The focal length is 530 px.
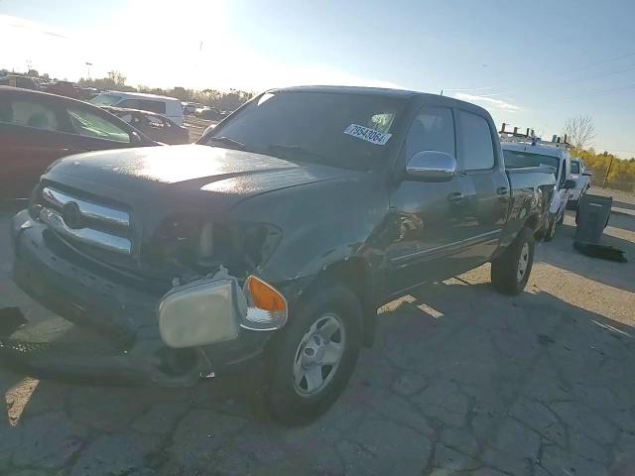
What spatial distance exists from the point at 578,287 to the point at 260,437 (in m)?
6.08

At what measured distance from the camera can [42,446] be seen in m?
2.55

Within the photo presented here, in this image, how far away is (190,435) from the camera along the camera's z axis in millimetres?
2785

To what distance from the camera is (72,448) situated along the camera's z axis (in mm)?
2568

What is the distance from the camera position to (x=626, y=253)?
36.7ft

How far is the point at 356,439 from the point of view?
2.96 meters

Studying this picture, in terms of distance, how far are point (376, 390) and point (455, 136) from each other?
2.17m

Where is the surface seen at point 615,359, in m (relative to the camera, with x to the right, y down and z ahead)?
(2.68, 1.09, 4.77)

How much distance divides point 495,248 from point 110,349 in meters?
4.04

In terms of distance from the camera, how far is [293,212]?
261 centimetres

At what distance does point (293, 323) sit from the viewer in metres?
2.60

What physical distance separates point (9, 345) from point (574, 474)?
3.05 meters

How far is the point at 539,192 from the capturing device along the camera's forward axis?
242 inches

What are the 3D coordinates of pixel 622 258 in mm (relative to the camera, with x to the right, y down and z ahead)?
(5867, 391, 10188)

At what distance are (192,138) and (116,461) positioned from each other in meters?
22.5

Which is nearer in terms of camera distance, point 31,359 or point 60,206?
point 31,359

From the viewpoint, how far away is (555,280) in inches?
302

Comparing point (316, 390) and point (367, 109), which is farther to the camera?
point (367, 109)

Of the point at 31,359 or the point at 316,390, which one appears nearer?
the point at 31,359

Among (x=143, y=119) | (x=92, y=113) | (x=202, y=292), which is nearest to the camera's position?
(x=202, y=292)

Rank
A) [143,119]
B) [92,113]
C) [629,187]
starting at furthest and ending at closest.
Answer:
[629,187] → [143,119] → [92,113]

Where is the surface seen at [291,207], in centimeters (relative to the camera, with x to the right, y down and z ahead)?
(-13, -15, 262)

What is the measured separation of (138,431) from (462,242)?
9.40ft
